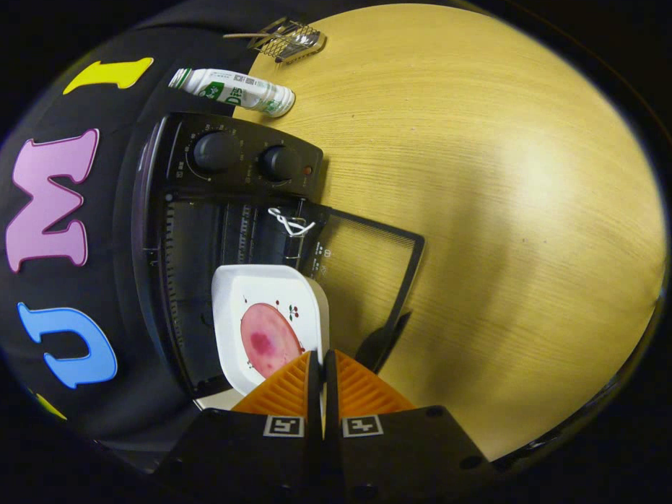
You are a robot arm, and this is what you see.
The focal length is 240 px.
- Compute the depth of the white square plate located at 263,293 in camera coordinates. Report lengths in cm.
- 20.3 centimeters
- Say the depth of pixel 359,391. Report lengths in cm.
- 9.3 centimeters
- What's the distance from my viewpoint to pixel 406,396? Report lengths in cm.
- 23.4 centimeters
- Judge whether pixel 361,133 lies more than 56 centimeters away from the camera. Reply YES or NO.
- NO
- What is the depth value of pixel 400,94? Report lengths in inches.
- 7.9 inches
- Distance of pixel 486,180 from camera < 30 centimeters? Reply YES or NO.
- YES
